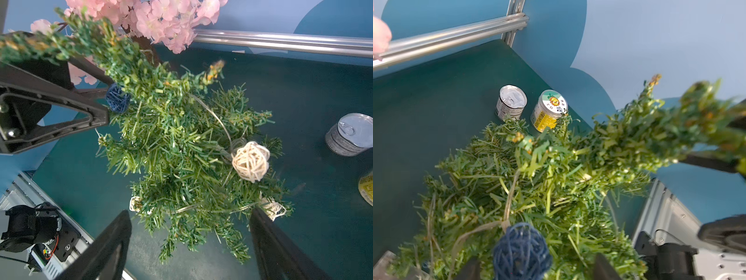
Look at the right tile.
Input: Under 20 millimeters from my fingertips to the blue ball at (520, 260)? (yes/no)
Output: yes
